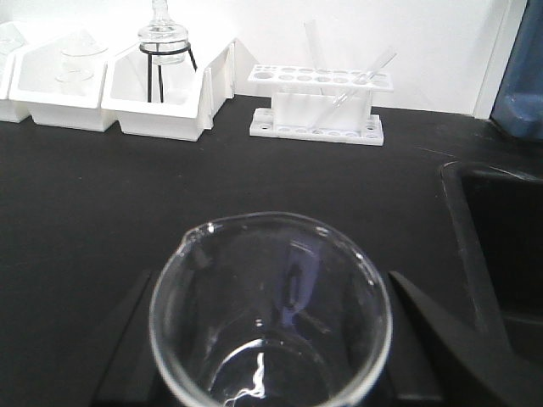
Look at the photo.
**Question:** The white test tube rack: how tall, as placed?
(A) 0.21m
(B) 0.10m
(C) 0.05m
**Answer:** B

